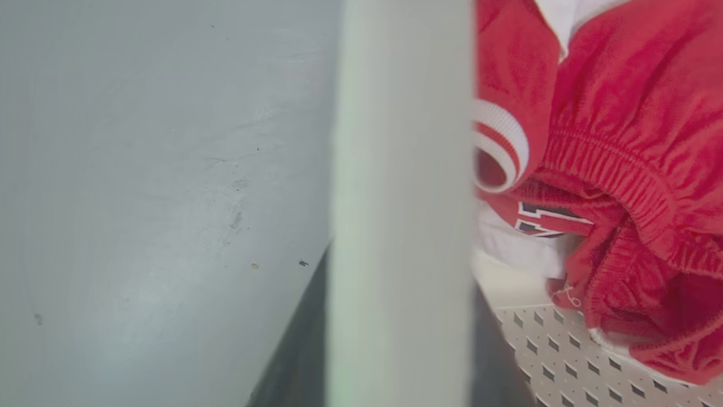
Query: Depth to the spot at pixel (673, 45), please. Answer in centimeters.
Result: 14.5 centimeters
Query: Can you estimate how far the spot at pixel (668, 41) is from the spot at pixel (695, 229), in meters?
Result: 0.079 meters
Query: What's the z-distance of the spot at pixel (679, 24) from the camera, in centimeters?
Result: 14.4 centimeters
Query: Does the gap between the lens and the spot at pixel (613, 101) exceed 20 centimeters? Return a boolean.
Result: False
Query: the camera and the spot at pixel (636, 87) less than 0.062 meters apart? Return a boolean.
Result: False
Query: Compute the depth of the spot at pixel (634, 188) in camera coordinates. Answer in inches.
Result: 5.8 inches
